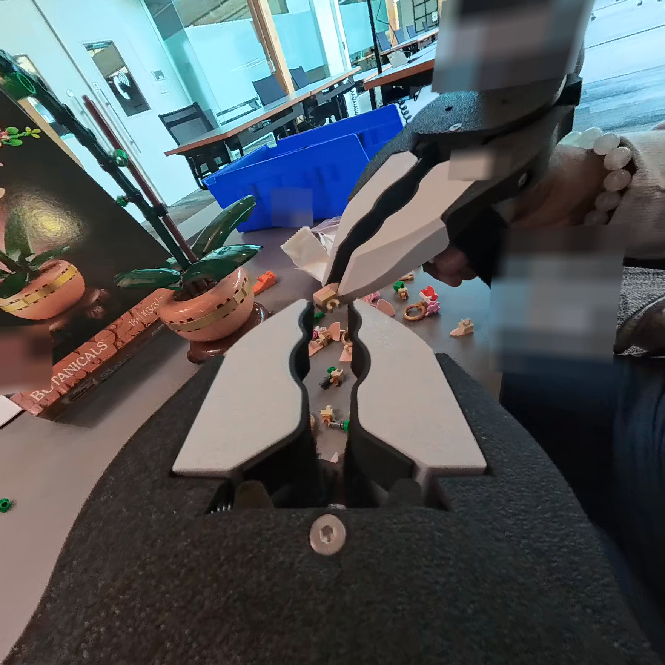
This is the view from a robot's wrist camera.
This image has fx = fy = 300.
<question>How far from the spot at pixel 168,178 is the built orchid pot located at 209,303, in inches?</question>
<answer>~220 inches</answer>
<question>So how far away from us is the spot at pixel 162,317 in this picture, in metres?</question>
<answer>It's about 0.25 metres away.</answer>
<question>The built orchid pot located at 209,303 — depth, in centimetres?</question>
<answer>Around 24 centimetres.</answer>
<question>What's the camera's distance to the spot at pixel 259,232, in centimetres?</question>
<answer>54 centimetres.</answer>
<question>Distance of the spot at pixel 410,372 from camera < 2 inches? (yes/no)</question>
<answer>no</answer>
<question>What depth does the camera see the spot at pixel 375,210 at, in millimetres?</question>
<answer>Estimated at 147 millimetres.</answer>
